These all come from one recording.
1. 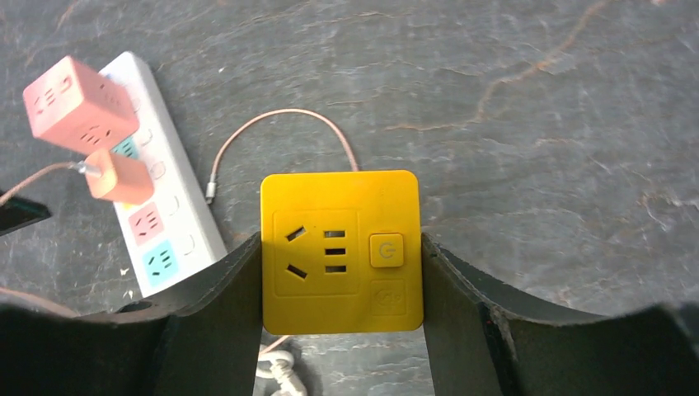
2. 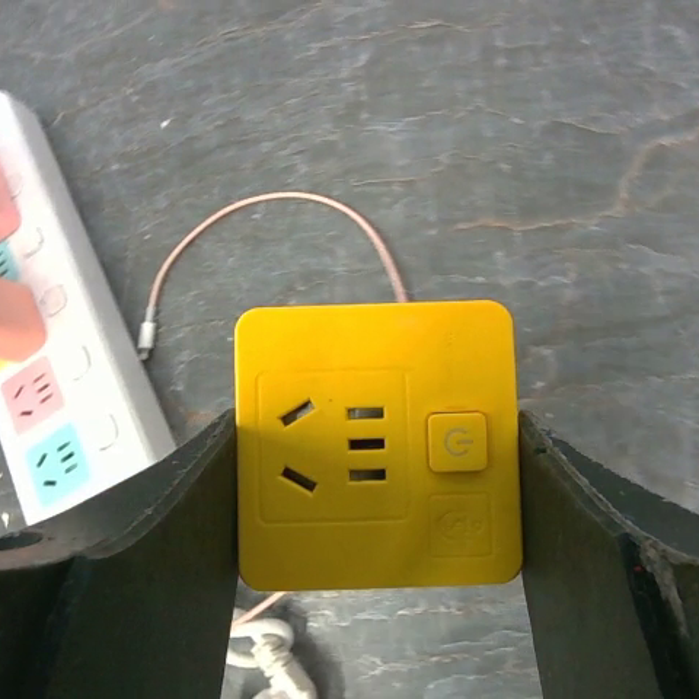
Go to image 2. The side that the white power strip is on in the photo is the left.
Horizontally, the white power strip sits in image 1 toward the left.
